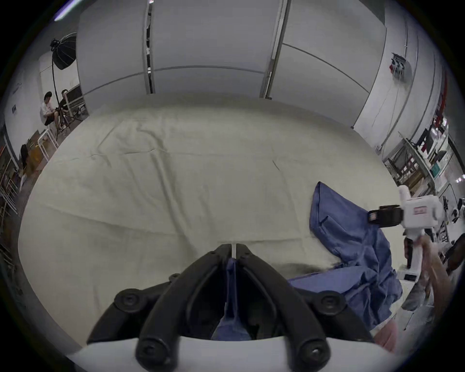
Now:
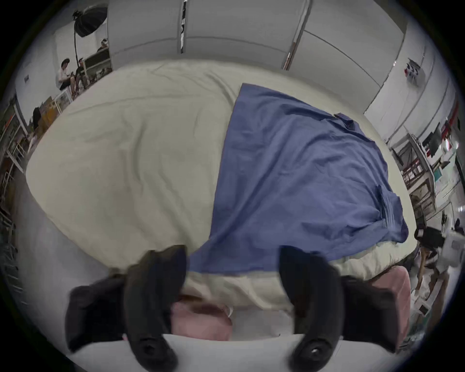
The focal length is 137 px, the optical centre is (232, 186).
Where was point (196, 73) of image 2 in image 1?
[139, 153]
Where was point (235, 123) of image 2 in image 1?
hidden
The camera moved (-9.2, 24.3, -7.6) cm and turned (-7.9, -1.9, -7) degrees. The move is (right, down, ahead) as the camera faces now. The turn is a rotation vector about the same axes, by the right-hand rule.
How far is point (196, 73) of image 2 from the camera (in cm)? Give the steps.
Same point in image 1: (139, 153)
Lens distortion: too large to triangulate
Depth: about 37.1 cm
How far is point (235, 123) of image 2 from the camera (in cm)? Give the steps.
Same point in image 1: hidden, so can't triangulate
Depth: about 25.3 cm
